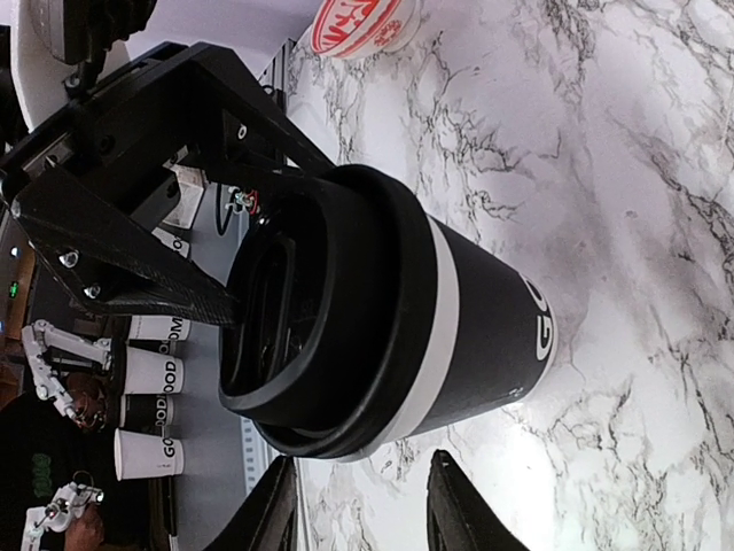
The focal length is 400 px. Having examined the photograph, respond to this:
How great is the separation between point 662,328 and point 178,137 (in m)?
0.223

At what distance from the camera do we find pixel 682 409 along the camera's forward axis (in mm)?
111

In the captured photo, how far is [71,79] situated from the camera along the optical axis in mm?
116

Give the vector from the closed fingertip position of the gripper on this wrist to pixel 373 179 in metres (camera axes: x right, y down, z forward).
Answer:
(0.003, -0.076, 0.008)

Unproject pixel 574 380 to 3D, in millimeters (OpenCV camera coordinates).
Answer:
(96, 47, 152)

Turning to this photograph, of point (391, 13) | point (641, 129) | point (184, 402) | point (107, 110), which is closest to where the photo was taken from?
point (107, 110)

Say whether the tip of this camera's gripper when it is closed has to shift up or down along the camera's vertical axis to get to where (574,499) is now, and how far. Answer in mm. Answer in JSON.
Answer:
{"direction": "down", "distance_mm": 48}

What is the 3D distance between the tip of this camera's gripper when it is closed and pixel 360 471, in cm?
17.0

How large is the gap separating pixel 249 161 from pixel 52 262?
0.316ft

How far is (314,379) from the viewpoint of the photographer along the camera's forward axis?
82 millimetres

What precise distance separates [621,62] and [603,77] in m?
0.013

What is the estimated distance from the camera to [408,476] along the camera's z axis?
0.697 ft

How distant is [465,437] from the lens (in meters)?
0.190

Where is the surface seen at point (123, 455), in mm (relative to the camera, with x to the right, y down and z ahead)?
(-362, 281, 493)

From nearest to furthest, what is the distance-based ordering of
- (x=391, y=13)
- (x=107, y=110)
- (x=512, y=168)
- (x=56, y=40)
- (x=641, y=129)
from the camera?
1. (x=56, y=40)
2. (x=107, y=110)
3. (x=641, y=129)
4. (x=512, y=168)
5. (x=391, y=13)

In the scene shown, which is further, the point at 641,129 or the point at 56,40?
the point at 641,129

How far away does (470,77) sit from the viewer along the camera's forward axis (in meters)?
0.234

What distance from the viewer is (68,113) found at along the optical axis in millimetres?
110

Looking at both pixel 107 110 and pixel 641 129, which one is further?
pixel 641 129

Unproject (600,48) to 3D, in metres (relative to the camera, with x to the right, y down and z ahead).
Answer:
(0.130, -0.120, 0.161)

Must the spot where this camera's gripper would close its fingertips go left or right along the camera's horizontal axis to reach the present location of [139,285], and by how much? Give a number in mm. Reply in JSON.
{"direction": "left", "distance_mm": 82}

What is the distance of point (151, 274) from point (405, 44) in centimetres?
29.3

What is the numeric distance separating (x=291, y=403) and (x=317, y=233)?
1.68 inches

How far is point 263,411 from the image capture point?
0.291ft

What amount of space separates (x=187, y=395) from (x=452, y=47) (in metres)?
0.594

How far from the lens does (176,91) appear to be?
0.136 m

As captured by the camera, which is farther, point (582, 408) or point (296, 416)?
point (582, 408)
